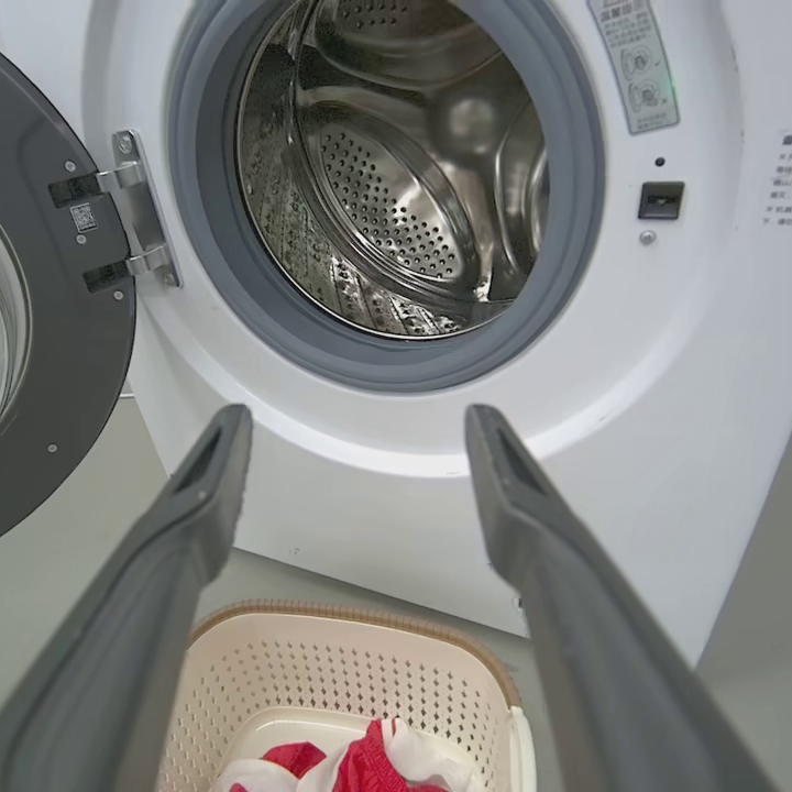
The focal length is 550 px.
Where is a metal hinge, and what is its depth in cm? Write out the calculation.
Position in the image: (138, 208)
Edge pixels: (112, 135), (149, 270)
Span in the image = sqrt((149 - 112)^2 + (270 - 135)^2) = 140 px
True span: about 11.9 cm
Distance = focal length * true span / span in the image = 550 * 11.9 / 140 = 46.8 cm
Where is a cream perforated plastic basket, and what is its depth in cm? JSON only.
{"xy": [351, 672], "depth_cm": 53.9}
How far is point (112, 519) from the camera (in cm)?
88.4
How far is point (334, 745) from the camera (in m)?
0.54
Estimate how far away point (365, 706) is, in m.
0.55
